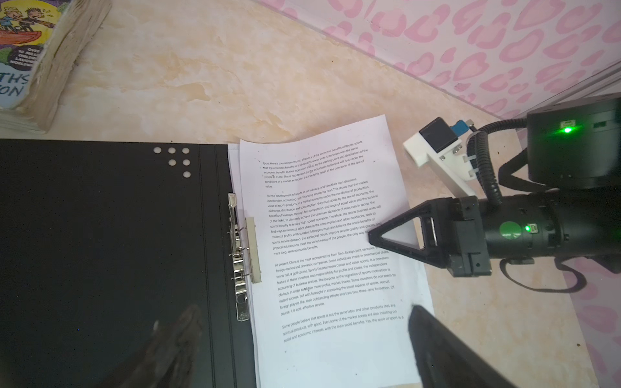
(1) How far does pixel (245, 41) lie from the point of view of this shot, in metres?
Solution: Approximately 0.360 metres
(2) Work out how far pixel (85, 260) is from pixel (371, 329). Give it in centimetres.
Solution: Approximately 31.2 centimetres
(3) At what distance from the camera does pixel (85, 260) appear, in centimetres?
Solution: Approximately 20.4 centimetres
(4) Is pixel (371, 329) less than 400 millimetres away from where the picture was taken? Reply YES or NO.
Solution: YES
